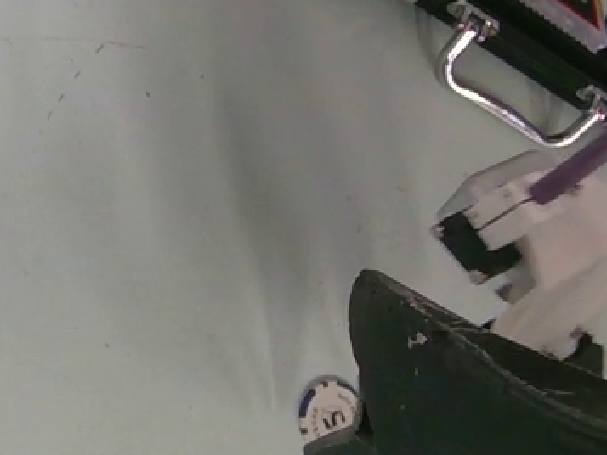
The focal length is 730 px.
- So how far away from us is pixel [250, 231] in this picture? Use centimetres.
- About 39.5 cm.
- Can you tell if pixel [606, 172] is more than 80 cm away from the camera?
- No.
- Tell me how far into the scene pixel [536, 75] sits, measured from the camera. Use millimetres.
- About 500 mm.
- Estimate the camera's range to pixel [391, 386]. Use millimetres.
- About 130 mm.
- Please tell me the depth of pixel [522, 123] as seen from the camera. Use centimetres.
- About 49.1 cm.
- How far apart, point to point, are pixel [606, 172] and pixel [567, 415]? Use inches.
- About 19.1 in.
